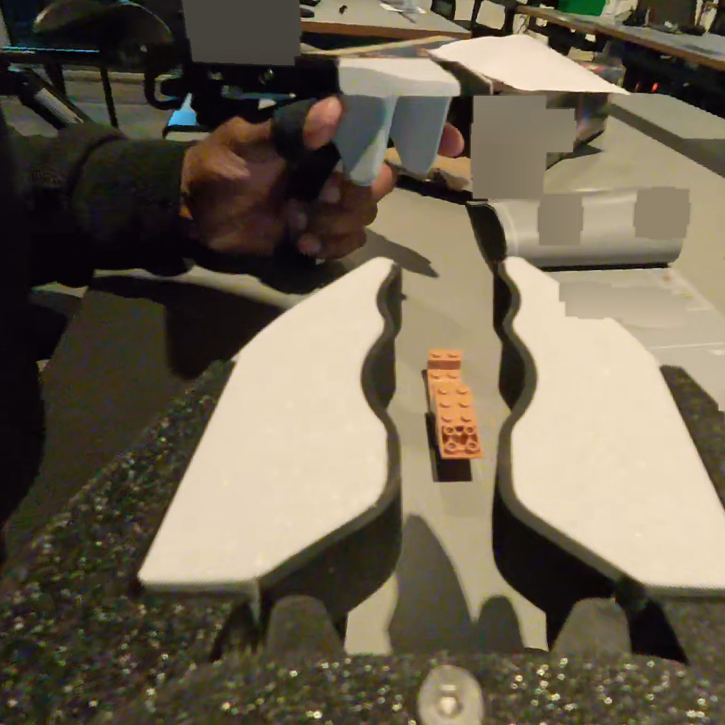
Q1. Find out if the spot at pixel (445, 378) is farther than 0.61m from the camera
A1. No.

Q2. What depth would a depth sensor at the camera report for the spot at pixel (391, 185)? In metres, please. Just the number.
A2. 0.326

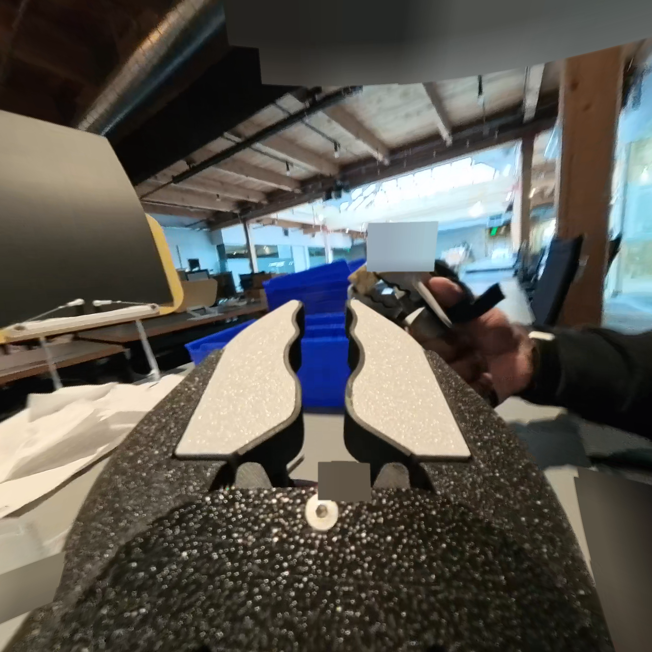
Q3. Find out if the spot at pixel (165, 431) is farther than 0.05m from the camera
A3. Yes.

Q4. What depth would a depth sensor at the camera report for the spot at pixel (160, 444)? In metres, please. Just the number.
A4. 0.064

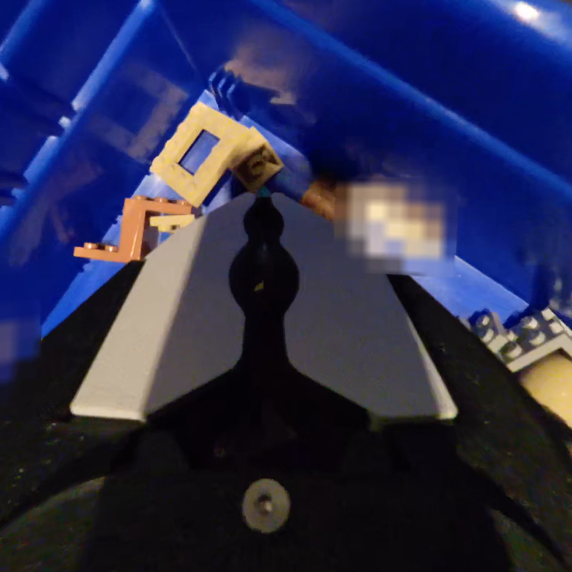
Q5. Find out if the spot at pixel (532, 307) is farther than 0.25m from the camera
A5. No.

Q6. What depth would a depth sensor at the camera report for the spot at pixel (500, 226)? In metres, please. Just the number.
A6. 0.105

